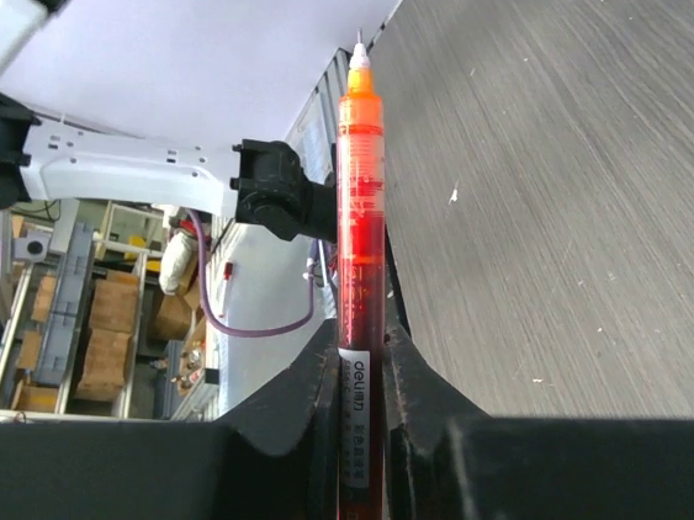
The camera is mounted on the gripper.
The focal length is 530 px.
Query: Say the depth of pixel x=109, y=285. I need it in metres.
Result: 4.075 m
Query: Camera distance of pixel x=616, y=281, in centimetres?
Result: 31.7 cm
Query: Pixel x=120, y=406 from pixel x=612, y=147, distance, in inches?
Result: 155.6 in
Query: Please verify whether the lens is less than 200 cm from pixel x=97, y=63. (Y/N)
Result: Y
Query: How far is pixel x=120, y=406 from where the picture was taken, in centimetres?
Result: 372.5 cm
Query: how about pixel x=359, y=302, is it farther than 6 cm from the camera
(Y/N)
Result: Y
